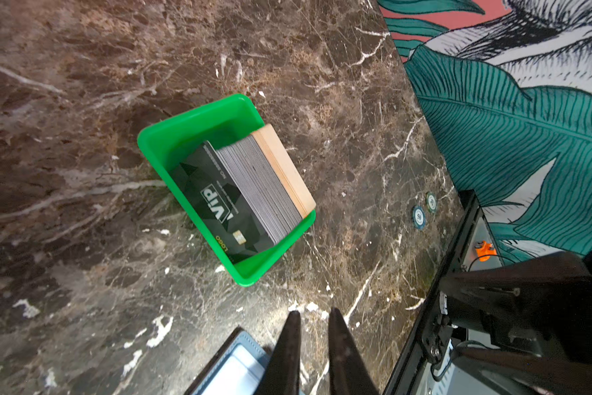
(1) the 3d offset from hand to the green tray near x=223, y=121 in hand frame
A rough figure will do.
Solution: Left 8 centimetres / up 5 centimetres / forward 15 centimetres
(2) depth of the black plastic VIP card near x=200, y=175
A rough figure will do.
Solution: Approximately 18 centimetres
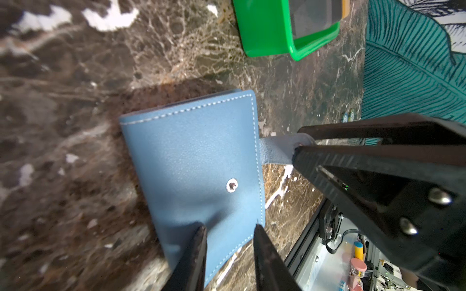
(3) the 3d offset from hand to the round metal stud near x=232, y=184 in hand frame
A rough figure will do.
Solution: Right 0 centimetres / up 2 centimetres / forward 2 centimetres
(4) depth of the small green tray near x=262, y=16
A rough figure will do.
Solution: Approximately 10 centimetres
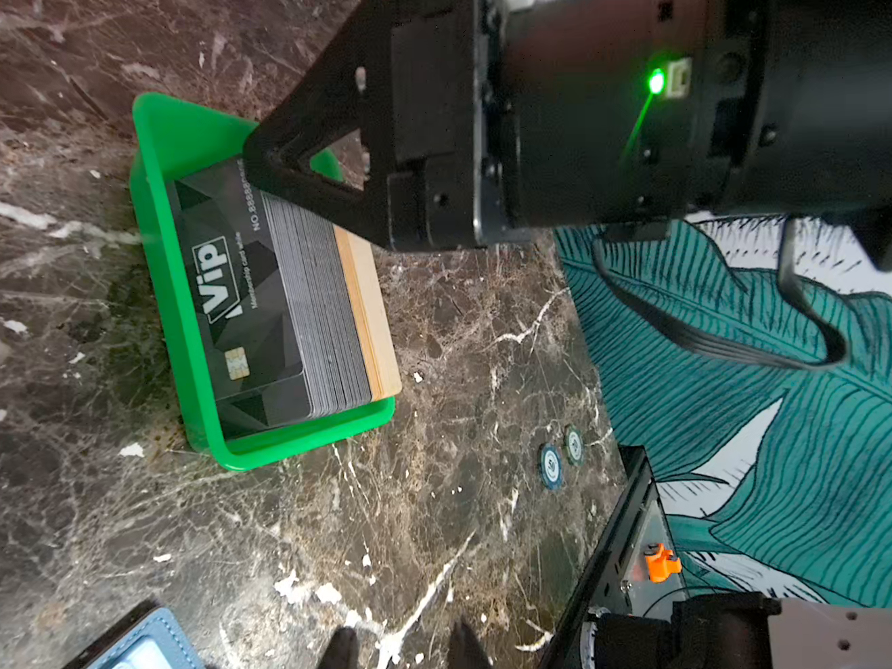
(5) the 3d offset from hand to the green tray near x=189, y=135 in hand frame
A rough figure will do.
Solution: Left 8 centimetres / up 9 centimetres / forward 14 centimetres
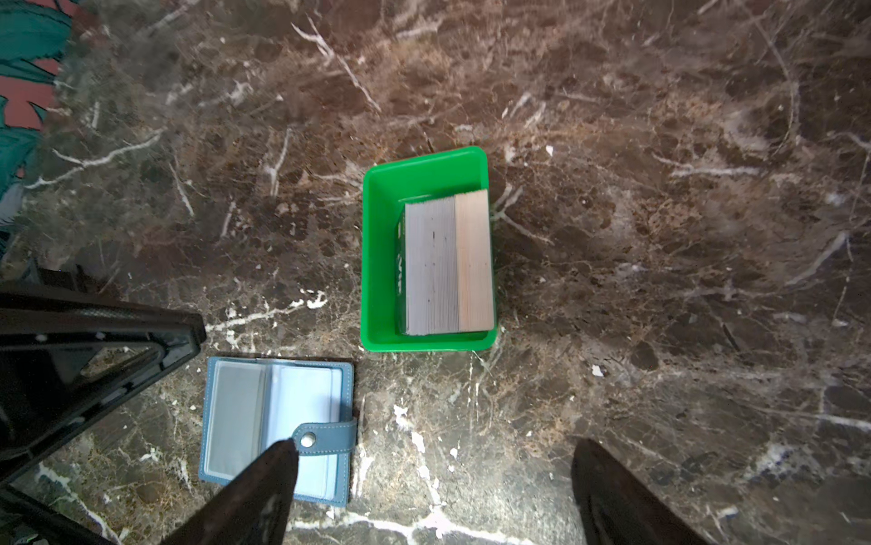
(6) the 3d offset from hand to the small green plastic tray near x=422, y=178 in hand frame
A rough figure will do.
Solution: Left 1 centimetre / up 5 centimetres / forward 19 centimetres
